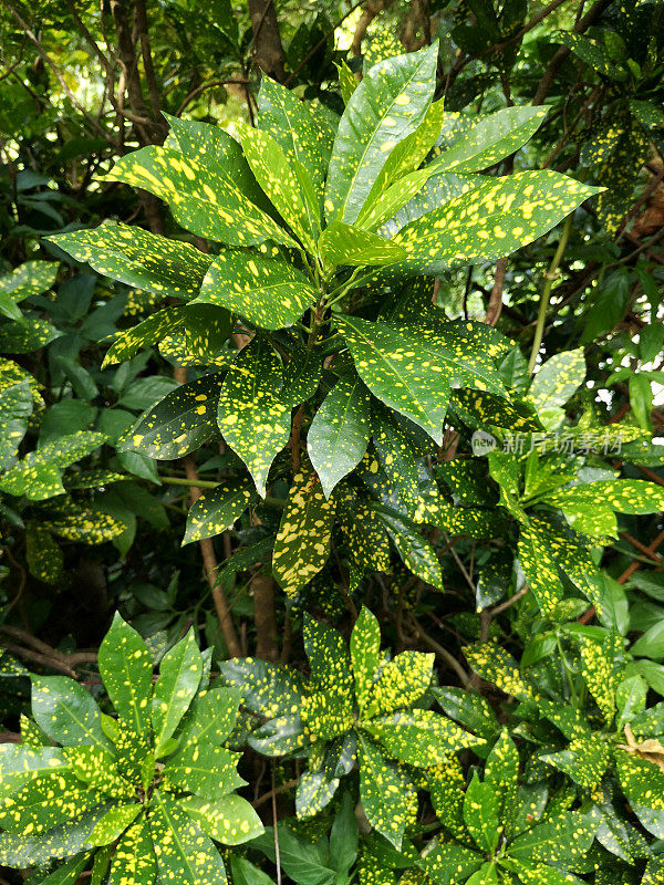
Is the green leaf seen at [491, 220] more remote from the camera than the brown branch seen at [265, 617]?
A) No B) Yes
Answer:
A
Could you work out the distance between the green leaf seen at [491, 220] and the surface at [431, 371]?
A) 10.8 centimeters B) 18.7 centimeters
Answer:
A
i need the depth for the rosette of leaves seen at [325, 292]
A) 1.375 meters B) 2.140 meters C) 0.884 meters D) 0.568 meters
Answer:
D
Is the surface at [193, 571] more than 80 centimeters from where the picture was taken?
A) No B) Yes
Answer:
B
